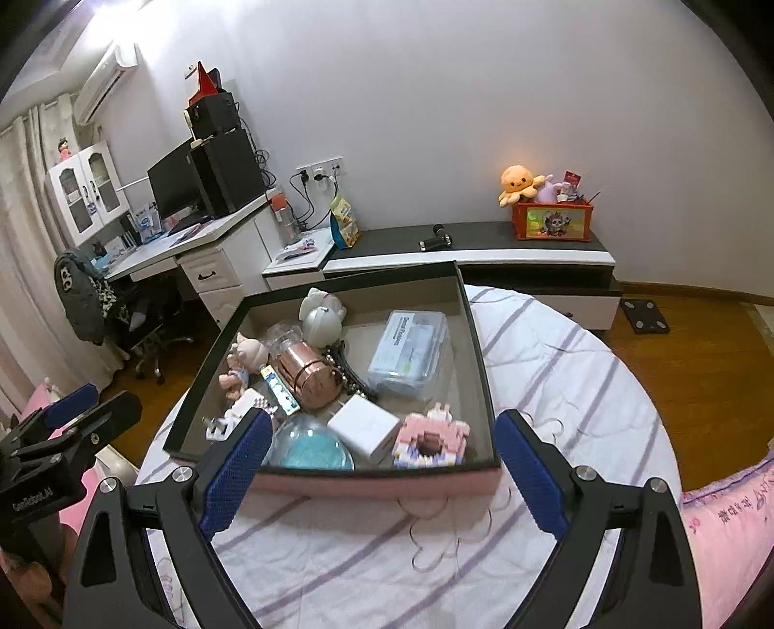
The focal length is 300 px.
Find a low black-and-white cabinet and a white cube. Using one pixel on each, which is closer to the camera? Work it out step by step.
Low black-and-white cabinet: at (484, 251), depth: about 103.6 cm
White cube: at (363, 431), depth: about 22.3 cm
Depths: 22.3 < 103.6
Closer: white cube
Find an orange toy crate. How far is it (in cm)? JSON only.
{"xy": [552, 217], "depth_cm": 95.9}
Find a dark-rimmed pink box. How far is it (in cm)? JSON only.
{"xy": [378, 482], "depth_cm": 17.1}
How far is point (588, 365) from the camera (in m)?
0.239
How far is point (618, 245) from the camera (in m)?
1.102
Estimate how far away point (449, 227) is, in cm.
125.1
